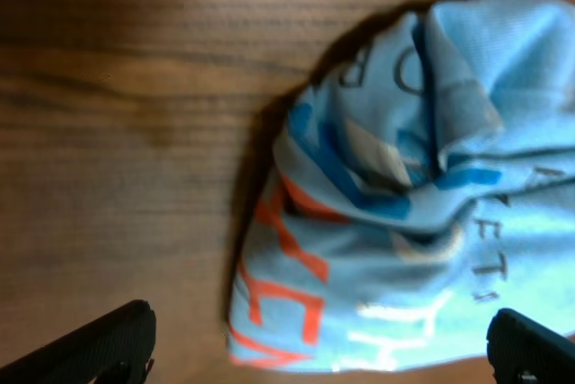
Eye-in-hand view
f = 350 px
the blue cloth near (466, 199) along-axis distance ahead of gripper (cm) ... 3
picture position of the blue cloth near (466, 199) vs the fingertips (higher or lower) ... higher
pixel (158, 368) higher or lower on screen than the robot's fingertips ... lower
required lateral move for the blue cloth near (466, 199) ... right
